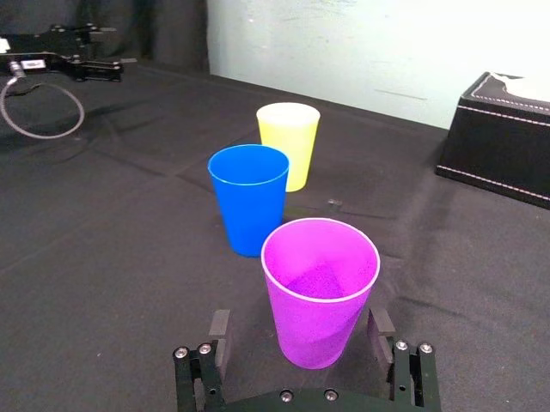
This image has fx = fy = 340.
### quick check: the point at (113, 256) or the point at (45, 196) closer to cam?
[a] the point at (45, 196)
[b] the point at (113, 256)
[b] the point at (113, 256)

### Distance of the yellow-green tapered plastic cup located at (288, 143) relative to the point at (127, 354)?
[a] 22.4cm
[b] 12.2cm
[a] 22.4cm

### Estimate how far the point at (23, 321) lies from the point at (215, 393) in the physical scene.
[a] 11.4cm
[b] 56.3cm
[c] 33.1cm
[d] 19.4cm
[d] 19.4cm

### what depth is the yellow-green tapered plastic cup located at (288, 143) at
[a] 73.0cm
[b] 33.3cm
[b] 33.3cm

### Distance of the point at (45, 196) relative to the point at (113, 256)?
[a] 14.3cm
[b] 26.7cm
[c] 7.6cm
[a] 14.3cm

